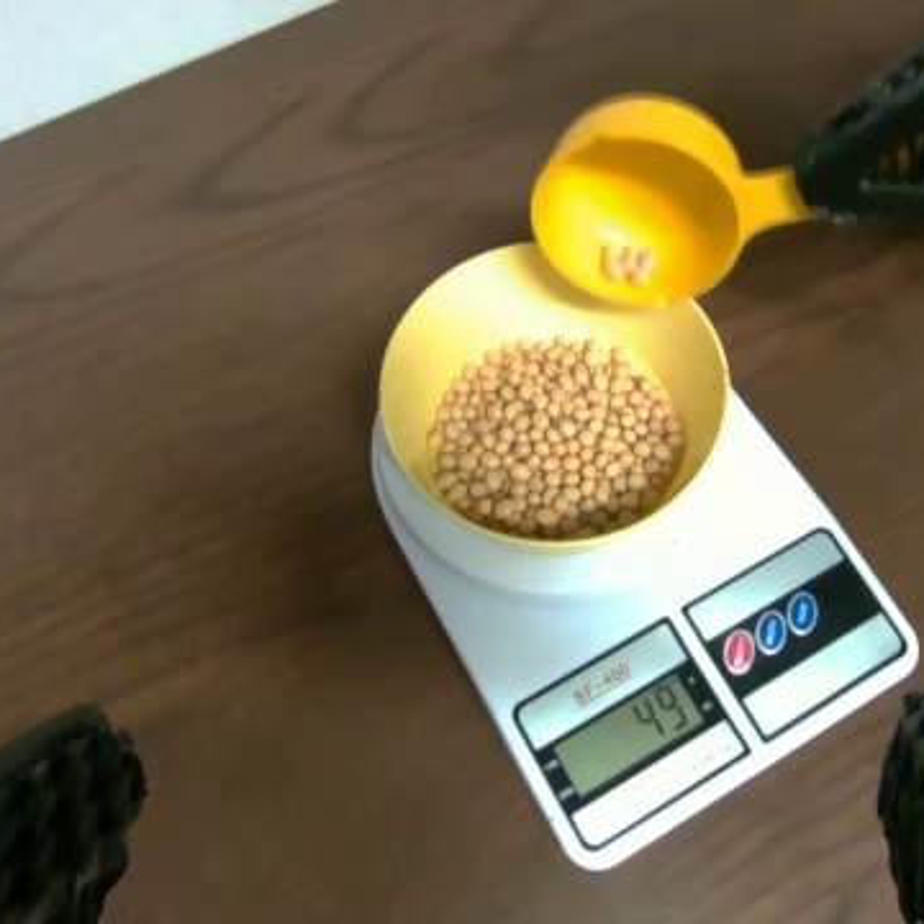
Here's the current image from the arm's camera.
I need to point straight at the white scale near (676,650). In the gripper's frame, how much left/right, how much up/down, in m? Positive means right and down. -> (+0.060, +0.125)
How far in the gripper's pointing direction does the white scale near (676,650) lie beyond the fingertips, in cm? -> 17.5
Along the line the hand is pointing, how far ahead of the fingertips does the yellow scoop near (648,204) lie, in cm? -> 19.5
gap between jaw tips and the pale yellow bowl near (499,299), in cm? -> 24.6
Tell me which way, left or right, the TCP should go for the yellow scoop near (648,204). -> right
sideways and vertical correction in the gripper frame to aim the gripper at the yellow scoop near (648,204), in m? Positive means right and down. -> (+0.042, -0.031)
